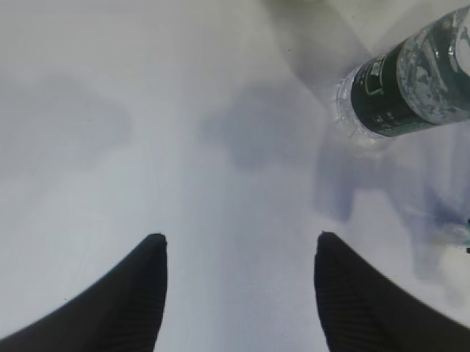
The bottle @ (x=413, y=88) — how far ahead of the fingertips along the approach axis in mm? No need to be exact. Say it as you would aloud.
ninety-three millimetres
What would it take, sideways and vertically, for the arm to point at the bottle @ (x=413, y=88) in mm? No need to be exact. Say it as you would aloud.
right: ninety-one millimetres, up: forty-one millimetres
